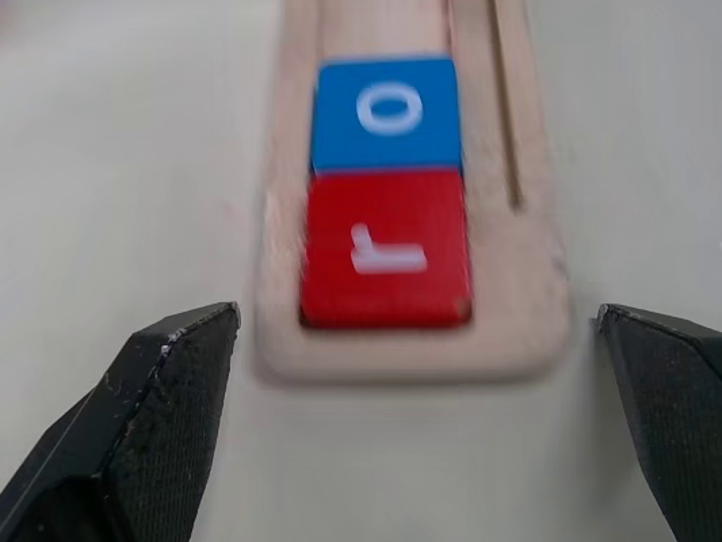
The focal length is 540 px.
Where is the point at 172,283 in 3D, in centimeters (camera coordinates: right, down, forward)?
(-3.8, 0.3, 10.9)

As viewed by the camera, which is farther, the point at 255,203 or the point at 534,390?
the point at 255,203

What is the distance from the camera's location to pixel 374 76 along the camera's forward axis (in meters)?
0.118

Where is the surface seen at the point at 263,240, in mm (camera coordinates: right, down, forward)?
(-20, -6, 112)

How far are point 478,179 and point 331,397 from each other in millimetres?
53

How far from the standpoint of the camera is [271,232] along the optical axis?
112 mm

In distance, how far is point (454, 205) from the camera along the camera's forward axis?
10.4cm

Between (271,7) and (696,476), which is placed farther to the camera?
(271,7)

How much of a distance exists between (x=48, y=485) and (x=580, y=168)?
0.109 metres

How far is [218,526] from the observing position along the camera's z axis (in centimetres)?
8.9

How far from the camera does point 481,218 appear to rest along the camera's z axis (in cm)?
10.7

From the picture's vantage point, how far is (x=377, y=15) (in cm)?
13.5

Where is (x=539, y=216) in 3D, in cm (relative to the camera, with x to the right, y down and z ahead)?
(3.6, -1.1, 10.8)

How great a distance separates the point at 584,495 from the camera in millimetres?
88

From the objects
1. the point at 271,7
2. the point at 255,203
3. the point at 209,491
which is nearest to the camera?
the point at 209,491

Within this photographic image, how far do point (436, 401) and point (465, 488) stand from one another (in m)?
0.015

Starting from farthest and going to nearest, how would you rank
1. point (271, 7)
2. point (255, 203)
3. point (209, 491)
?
point (271, 7) > point (255, 203) > point (209, 491)

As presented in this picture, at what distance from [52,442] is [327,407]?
0.153 ft

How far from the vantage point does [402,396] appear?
9.7 centimetres

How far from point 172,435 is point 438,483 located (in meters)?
0.045

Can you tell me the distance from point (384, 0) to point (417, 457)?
11.2 centimetres

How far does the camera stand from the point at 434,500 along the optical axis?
89mm
